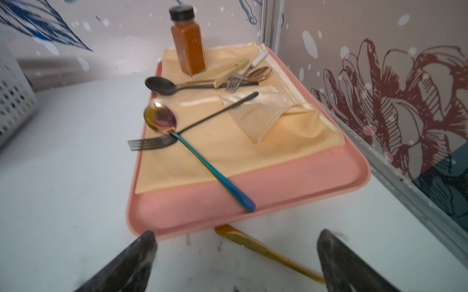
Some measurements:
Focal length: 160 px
Side of the gold spoon at [265, 250] with respect to the end effector: left or right? Format: JSON
=> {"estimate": "right"}
Going 0.2 m along the direction the fingers point: short of the pink tray at [278, 189] still? Format: JSON
=> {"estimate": false}
Tell me how far into the scene the gold spoon at [265, 250] sits, measured from the camera. Measure in m. Roughly is fine. Format: JSON
=> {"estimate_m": 0.15}
In image terms, is the pink tray at [278, 189] left of the end effector? Format: JSON
=> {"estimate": false}
Measure how far the gold spoon at [265, 250] sits above or below the gripper's centerline in the wrist view. Measure in m. Roughly is fine. Format: JSON Positive means down.
=> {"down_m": 0.06}
